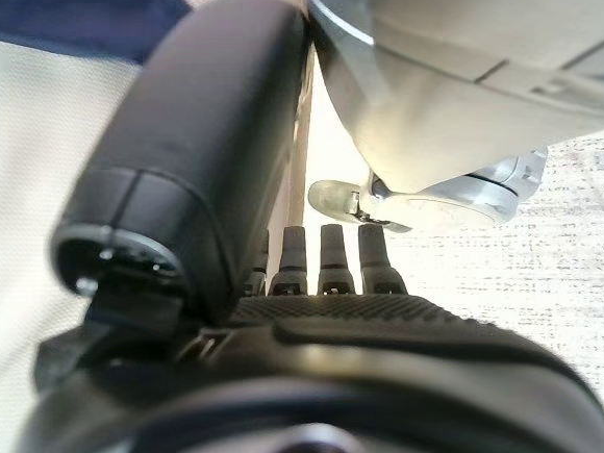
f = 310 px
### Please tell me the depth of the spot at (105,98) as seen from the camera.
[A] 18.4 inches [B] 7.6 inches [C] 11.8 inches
C

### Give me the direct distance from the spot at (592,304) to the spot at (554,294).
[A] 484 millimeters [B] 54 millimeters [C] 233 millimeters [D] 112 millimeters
B

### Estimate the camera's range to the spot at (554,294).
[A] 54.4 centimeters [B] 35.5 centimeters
A

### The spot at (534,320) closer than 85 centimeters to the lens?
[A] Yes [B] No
A

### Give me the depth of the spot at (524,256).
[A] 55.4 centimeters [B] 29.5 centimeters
A

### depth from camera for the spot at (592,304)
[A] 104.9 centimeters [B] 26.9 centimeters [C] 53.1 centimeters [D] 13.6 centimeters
C

